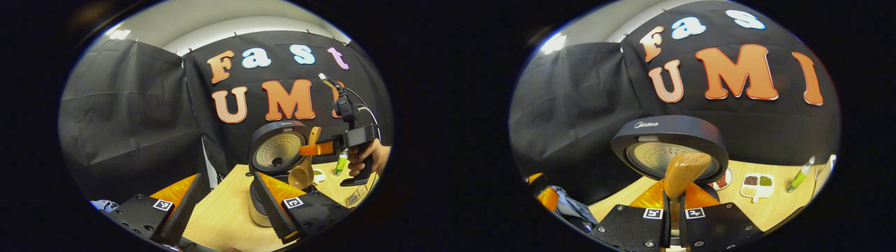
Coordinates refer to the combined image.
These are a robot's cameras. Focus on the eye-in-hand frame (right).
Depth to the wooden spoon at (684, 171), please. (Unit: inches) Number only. 3
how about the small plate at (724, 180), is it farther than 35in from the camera No.
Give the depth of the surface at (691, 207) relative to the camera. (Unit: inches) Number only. 3
